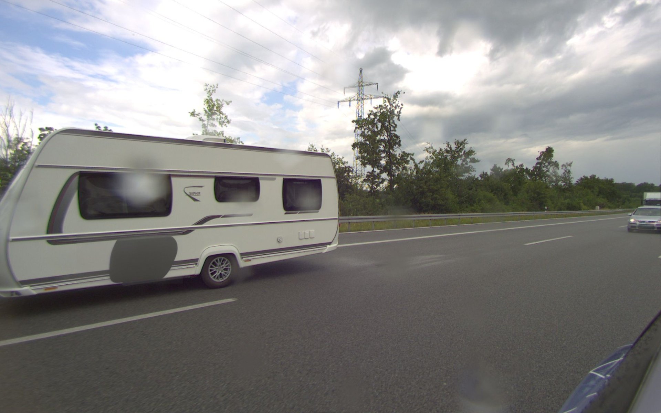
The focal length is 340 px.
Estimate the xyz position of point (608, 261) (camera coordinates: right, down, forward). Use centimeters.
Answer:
(733, 148, 888)

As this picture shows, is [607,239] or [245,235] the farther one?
[607,239]

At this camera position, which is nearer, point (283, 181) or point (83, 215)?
point (83, 215)

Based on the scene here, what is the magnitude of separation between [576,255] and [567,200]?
64.3 meters

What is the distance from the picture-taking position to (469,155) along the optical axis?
142 ft

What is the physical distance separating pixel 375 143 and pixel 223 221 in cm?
2857

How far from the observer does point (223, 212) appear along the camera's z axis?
238 inches

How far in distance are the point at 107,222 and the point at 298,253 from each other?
3433 millimetres

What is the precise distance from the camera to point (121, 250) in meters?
5.00

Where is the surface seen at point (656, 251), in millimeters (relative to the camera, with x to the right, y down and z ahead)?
(10316, 1475, 10662)

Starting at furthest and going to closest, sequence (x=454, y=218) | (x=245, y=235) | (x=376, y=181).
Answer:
(x=376, y=181), (x=454, y=218), (x=245, y=235)

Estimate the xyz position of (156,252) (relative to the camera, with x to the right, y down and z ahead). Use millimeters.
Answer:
(-2641, 739, 5313)

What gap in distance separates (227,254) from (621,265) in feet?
30.1

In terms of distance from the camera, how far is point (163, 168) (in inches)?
212

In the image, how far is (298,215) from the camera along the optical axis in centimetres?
707

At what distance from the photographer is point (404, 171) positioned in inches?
1317

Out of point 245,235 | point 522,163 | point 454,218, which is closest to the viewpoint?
point 245,235

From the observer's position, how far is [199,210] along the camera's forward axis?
5776 millimetres

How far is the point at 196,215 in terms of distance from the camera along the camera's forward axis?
5721mm

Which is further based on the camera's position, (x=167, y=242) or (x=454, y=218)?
(x=454, y=218)

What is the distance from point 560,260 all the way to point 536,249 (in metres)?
2.06

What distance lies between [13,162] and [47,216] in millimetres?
914

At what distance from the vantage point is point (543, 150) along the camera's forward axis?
205 ft
